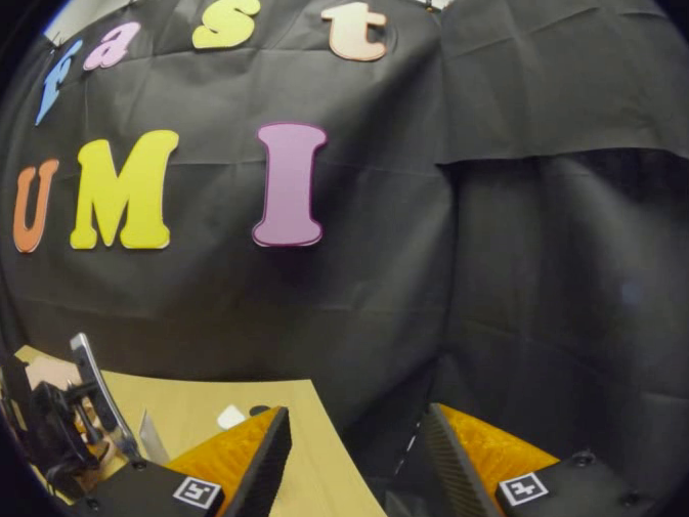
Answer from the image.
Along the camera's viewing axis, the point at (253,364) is 78.5 cm out.
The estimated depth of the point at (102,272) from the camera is 67.8 cm.
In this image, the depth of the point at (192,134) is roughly 70.2 cm.
